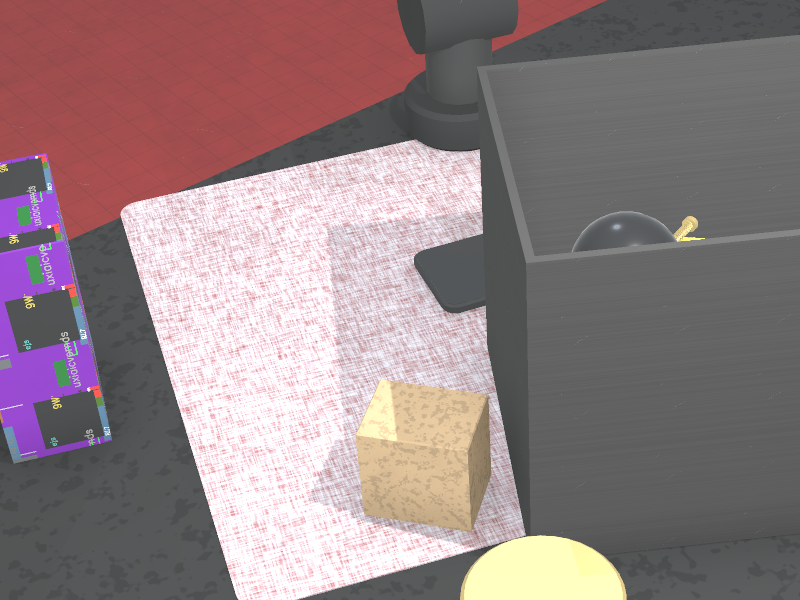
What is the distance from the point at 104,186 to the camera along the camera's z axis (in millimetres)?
2390

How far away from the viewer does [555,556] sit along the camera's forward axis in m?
0.758

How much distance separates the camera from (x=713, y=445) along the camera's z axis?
0.867 m

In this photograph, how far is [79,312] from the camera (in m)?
0.953

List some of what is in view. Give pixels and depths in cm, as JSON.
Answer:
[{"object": "bolt", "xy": [686, 227], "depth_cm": 96.4}]

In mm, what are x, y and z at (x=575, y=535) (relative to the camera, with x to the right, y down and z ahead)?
(102, 137, 903)

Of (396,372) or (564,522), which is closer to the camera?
(564,522)

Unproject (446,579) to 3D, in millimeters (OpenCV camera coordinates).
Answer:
(27, 164, 908)

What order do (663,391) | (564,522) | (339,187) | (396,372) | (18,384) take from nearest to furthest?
(663,391) < (564,522) < (18,384) < (396,372) < (339,187)

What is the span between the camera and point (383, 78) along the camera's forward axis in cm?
259.5

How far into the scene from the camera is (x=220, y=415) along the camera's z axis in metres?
1.033

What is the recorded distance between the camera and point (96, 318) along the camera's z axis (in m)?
1.125

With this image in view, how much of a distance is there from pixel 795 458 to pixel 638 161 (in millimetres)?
217

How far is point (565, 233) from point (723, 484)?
20.8 centimetres

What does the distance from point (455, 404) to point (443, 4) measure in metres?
0.393

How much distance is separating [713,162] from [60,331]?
1.389 ft

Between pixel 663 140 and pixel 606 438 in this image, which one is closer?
pixel 606 438

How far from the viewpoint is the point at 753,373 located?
837 mm
